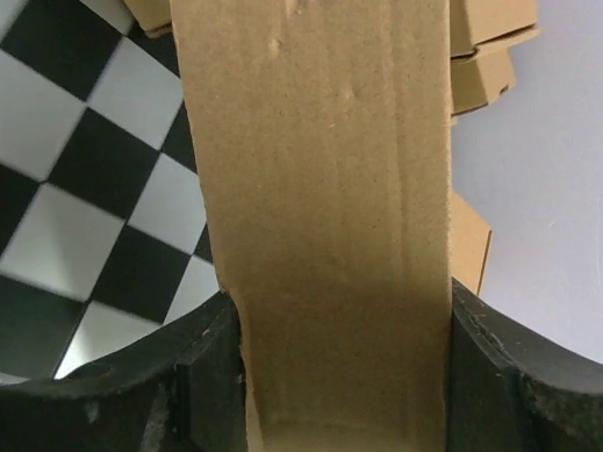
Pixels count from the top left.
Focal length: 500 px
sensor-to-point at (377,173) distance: 9.8 cm
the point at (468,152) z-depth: 46.0 cm
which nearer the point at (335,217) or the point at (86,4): the point at (335,217)
